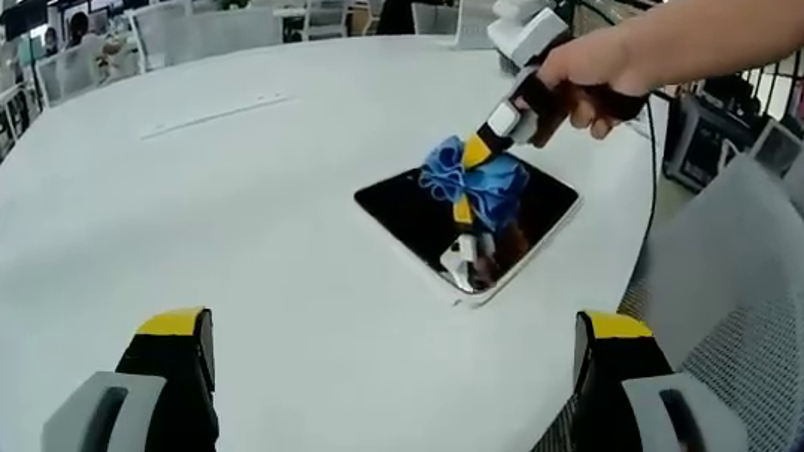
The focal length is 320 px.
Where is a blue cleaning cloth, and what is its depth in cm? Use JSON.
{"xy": [494, 184], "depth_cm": 30.6}
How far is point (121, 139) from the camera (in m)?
0.45
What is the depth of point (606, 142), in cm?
53.3
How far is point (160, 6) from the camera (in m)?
1.07
